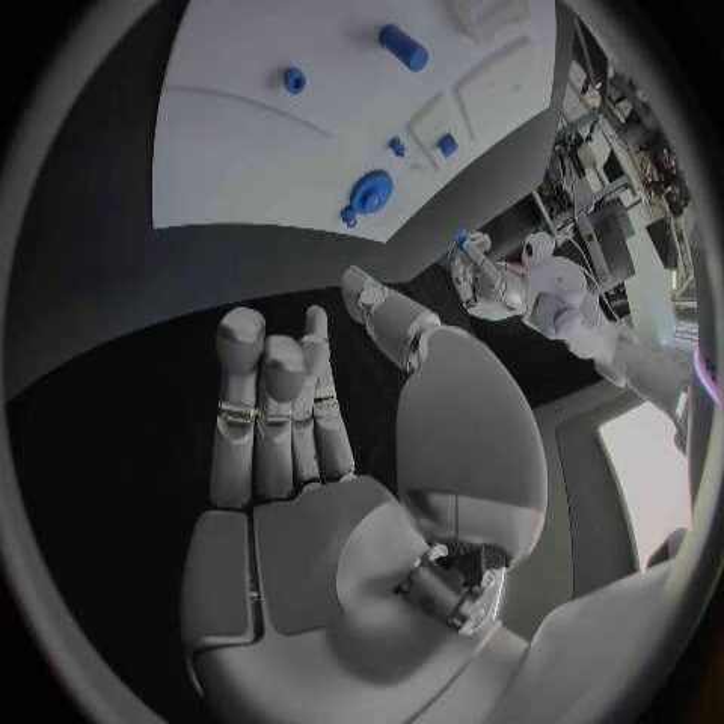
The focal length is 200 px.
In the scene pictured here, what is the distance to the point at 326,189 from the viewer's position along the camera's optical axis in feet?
0.663

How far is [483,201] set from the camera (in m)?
0.403

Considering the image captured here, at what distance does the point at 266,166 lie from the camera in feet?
0.458

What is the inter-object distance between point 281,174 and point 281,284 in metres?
0.210

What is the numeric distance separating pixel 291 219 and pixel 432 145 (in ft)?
0.629

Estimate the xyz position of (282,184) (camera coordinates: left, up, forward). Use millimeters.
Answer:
(74, 144, 167)

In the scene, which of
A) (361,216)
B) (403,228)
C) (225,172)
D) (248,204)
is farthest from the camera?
(403,228)

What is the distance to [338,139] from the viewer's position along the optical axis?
148mm

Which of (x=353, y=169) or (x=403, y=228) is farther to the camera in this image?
(x=403, y=228)

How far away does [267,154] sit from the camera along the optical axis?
5.11 inches

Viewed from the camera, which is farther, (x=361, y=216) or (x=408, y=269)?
(x=408, y=269)

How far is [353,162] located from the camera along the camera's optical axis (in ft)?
0.597

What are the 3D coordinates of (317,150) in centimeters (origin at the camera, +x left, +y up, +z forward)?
(3.7, 16.2, 15.0)

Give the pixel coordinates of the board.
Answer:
(272, 136)

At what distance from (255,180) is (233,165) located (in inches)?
1.12

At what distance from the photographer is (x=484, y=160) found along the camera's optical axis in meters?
0.250

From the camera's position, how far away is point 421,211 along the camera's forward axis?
35.3 cm

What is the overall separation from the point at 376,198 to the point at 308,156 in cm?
10.5
